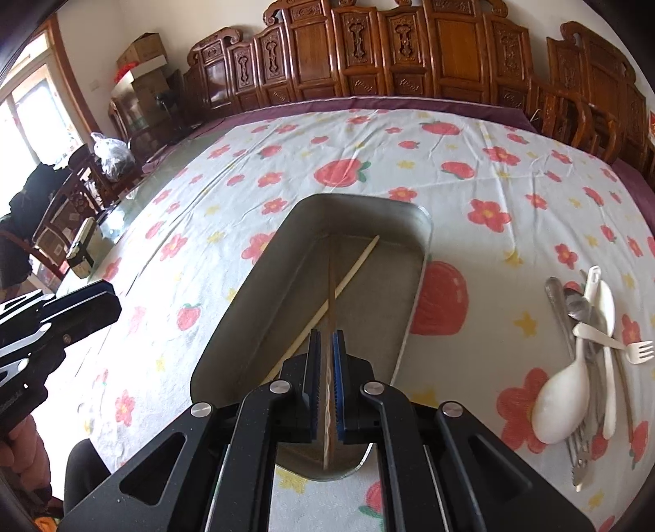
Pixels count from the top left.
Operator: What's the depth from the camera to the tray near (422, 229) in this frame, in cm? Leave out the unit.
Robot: 19.8
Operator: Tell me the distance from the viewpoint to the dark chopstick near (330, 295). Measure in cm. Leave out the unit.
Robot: 22.0
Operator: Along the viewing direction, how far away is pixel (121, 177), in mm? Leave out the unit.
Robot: 1171
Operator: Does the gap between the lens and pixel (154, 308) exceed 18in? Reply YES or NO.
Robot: NO
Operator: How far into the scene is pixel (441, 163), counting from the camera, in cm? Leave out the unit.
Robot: 31.2
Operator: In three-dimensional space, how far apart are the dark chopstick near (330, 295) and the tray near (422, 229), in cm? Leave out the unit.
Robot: 9.7
